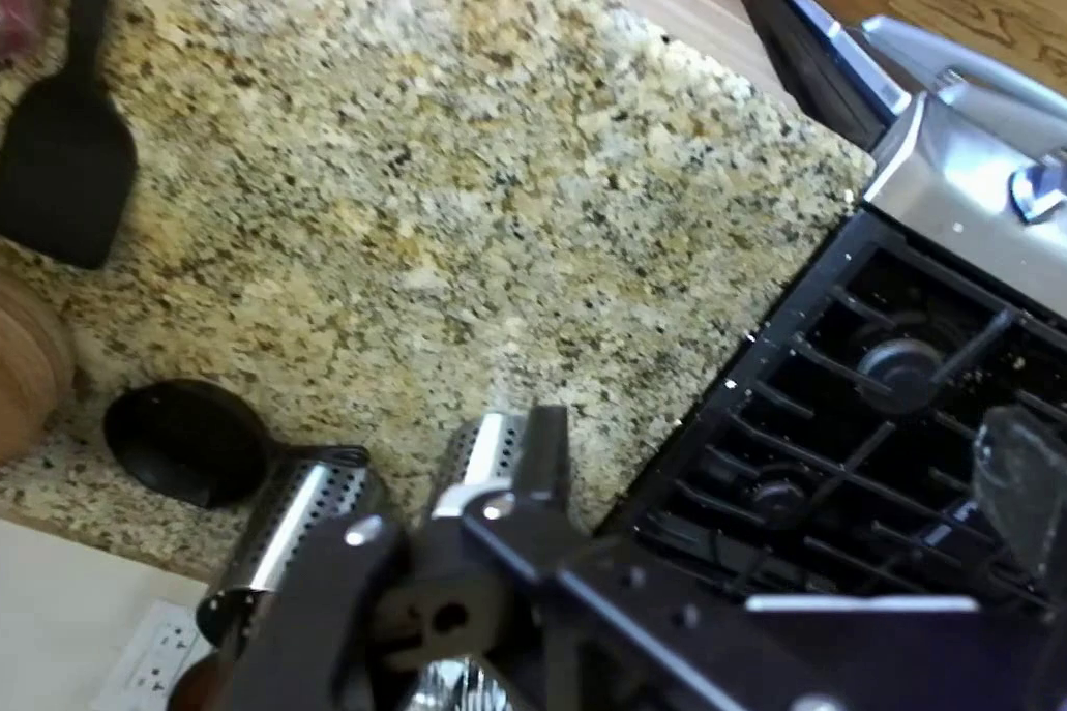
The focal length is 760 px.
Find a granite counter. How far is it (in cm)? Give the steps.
Pixel: (435, 206)
Endpoints: (36, 290), (781, 290)
Span in the image = 781 − 36 = 745 px
Real span ≈ 66.4 cm
Distance from the camera = focal length × real span ÷ span in the image = 760 × 66.4 ÷ 745 = 67.7 cm
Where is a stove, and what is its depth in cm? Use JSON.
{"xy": [898, 414], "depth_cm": 74.4}
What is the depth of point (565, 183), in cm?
61.9
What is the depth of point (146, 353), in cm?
71.8
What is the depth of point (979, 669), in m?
0.086
